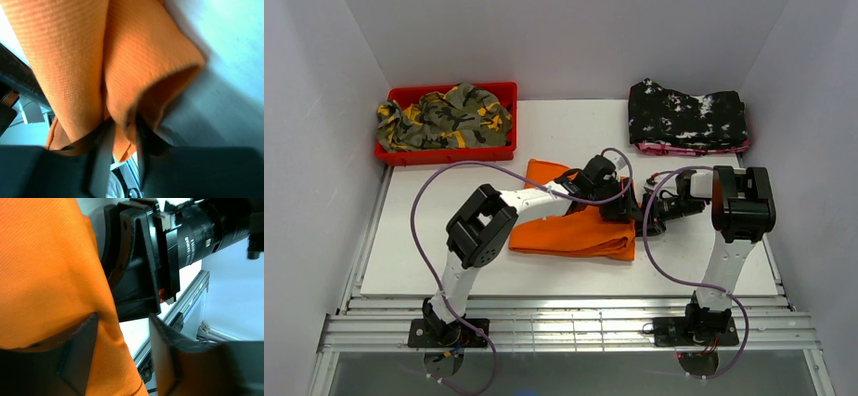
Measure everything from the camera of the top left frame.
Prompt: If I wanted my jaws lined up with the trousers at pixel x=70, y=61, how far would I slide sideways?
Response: Close to 19 millimeters to the left.

